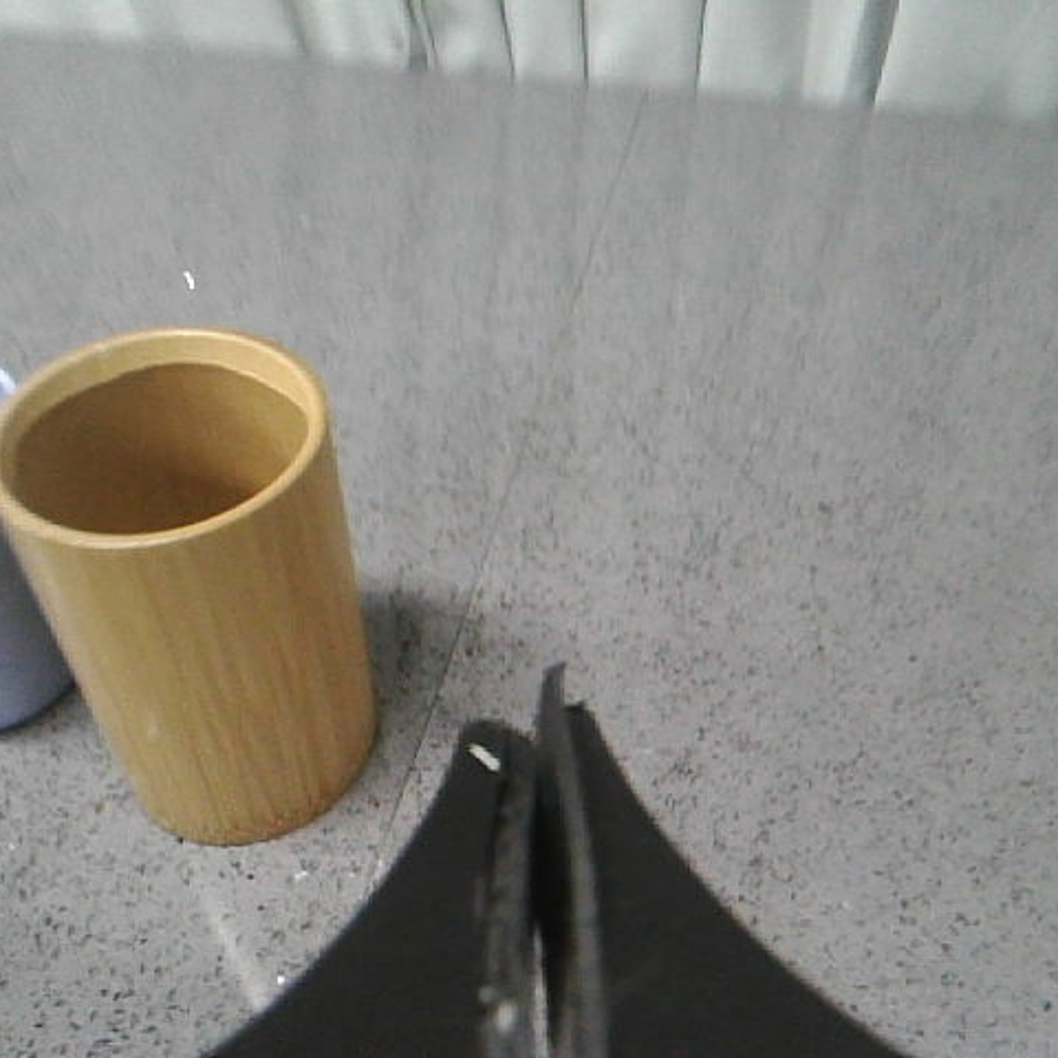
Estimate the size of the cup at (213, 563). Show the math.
Physical span ≈ 14.9 cm
Opposite edges: (105, 341), (331, 803)
Apparent span = √((331 - 105)² + (803 - 341)²) = 514 px
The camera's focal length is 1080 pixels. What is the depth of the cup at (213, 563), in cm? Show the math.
Depth = focal length × physical span / apparent span = 1080 × 14.9 / 514 = 31.3 cm
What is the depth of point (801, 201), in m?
0.597
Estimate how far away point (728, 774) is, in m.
0.340
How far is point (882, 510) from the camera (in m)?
0.424
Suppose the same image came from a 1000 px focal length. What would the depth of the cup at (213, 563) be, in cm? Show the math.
Depth = focal length × physical span / apparent span = 1000 × 14.9 / 514 = 29.0 cm
